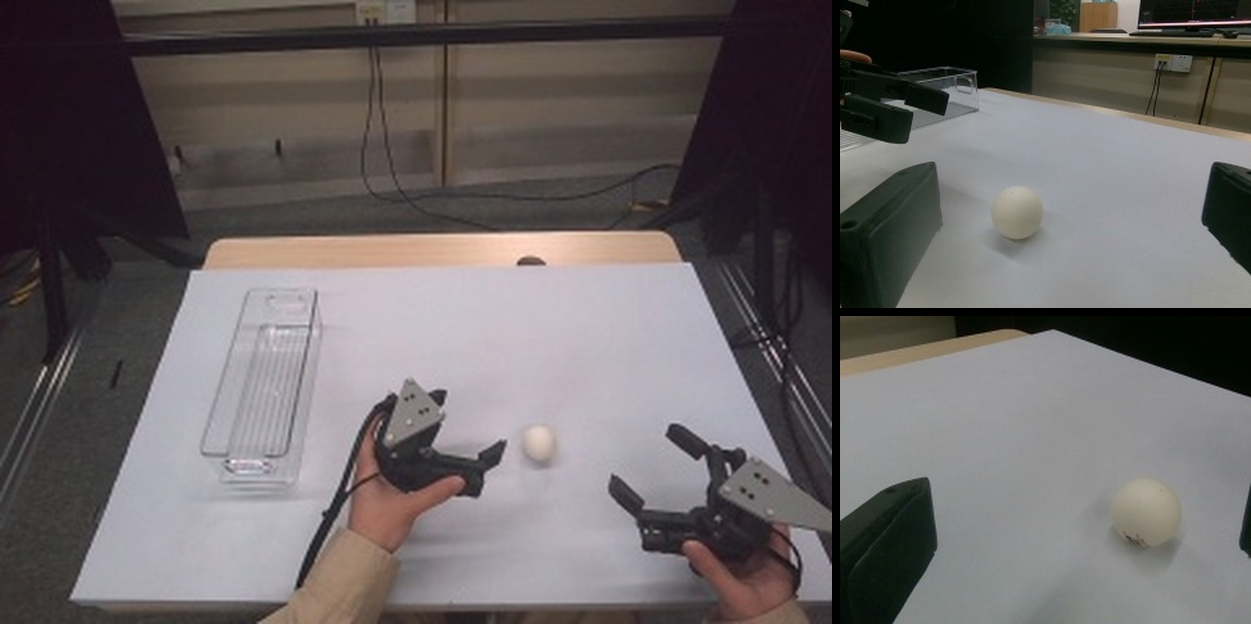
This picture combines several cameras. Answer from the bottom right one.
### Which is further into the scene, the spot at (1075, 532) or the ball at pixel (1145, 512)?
spot at (1075, 532)

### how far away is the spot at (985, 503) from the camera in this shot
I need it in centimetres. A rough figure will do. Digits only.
21

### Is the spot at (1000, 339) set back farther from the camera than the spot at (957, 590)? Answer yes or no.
Yes.

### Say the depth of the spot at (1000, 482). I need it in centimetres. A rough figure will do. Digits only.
23

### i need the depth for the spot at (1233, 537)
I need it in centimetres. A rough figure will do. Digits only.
21

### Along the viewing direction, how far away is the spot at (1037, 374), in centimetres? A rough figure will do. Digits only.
38

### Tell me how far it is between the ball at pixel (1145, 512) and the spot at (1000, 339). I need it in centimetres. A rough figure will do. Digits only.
47

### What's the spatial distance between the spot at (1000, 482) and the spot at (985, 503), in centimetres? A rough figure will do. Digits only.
2

